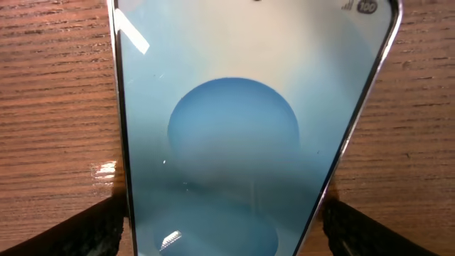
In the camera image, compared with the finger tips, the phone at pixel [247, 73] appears higher.
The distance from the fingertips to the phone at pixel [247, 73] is 5.7 cm.
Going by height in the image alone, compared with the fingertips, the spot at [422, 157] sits higher.
